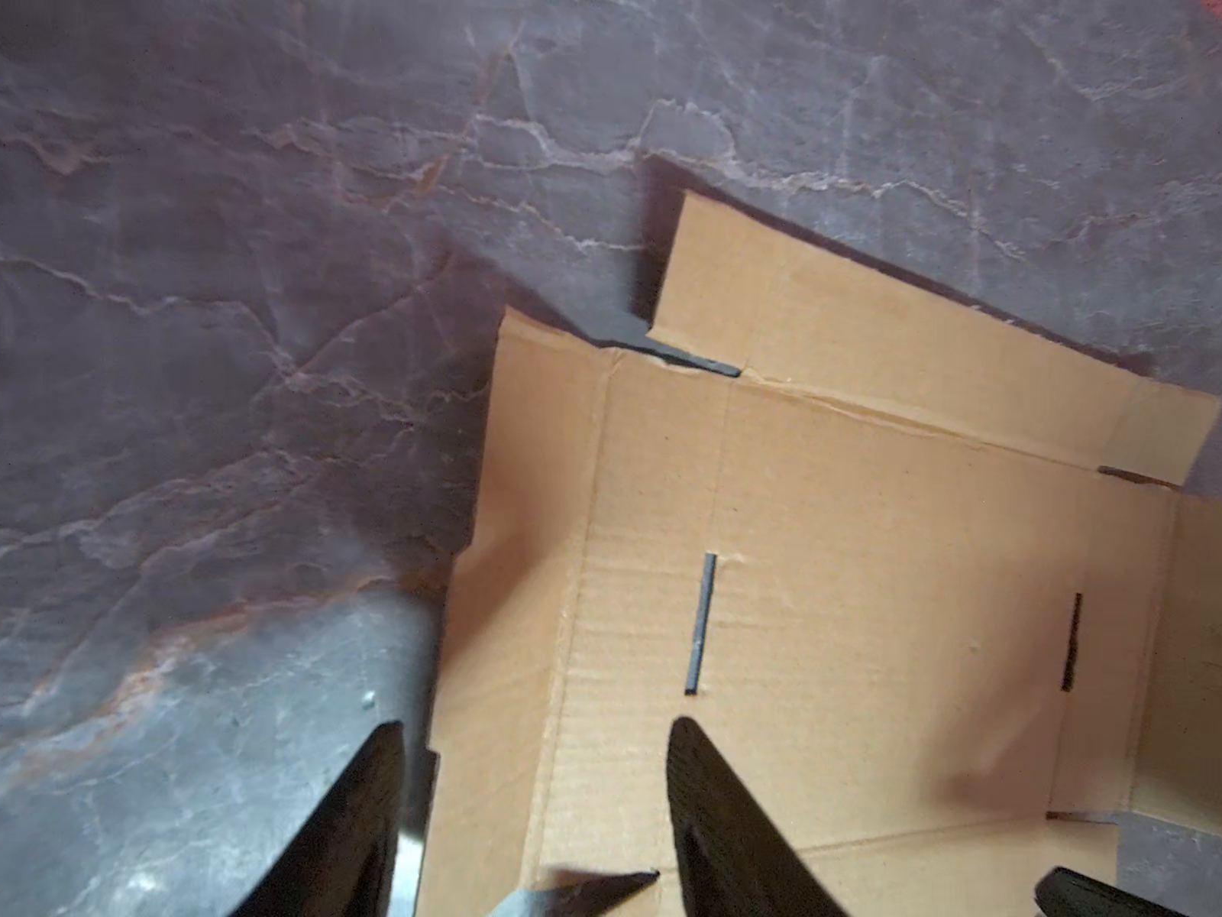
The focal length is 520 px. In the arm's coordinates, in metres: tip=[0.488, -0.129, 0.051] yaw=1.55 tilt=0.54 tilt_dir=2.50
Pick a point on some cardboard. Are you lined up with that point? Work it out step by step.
Cardboard: pixel (910, 513)
Where the gripper would land: (490, 686)
Gap right in the picture ≈ 0.157 m
Gap up in the picture ≈ 0.028 m
Picture right, in the arm's axes = (cos(yaw), sin(yaw)) = (cos(1.55), sin(1.55)) = (0.021, 1.000)
Picture up, in the arm's axes = (-sin(yaw), cos(yaw)) = (-1.000, 0.021)
Move = gap right × picture right + gap up × picture up = 0.157 × (0.021, 1.000) + 0.028 × (-1.000, 0.021) = (-0.025, 0.158) m
Goal = tip + move = (0.488, -0.129) + (-0.025, 0.158) = (0.463, 0.029) m
Length of the move = √((-0.025)² + 0.158²) = 0.160 m
Lined up (within 0.02 m)? 0.160 ≥ 0.02, so no
